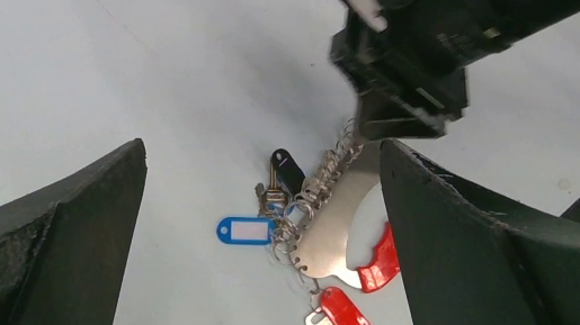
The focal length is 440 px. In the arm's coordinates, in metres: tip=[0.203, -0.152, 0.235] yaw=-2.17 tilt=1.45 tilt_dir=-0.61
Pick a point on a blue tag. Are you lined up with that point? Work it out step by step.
Blue tag: pixel (235, 231)
Where the gripper would land, going straight down: (254, 278)
Error right in the image ≈ -0.015 m
Error up in the image ≈ 0.036 m
Image right, in the arm's axes = (cos(yaw), sin(yaw)) = (cos(-2.17), sin(-2.17)) = (-0.564, -0.826)
Image up, in the arm's axes = (-sin(yaw), cos(yaw)) = (0.826, -0.564)
Move = error right * image right + error up * image up = -0.015 * (-0.564, -0.826) + 0.036 * (0.826, -0.564) = (0.038, -0.008) m
Target = tip + move = (0.203, -0.152) + (0.038, -0.008) = (0.241, -0.160) m
Length of the move = sqrt(0.038^2 + (-0.008)^2) = 0.039 m
Lined up (within 0.02 m)? 0.039 >= 0.02, so no
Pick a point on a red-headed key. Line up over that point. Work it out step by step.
Red-headed key: pixel (350, 323)
Where the gripper would land, going straight down: (254, 278)
Error right in the image ≈ 0.072 m
Error up in the image ≈ -0.032 m
Image right, in the arm's axes = (cos(yaw), sin(yaw)) = (cos(-2.17), sin(-2.17)) = (-0.564, -0.826)
Image up, in the arm's axes = (-sin(yaw), cos(yaw)) = (0.826, -0.564)
Move = error right * image right + error up * image up = 0.072 * (-0.564, -0.826) + (-0.032) * (0.826, -0.564) = (-0.067, -0.041) m
Target = tip + move = (0.203, -0.152) + (-0.067, -0.041) = (0.136, -0.193) m
Length of the move = sqrt((-0.067)^2 + (-0.041)^2) = 0.079 m
Lined up already (within 0.02 m)? 0.079 >= 0.02, so no
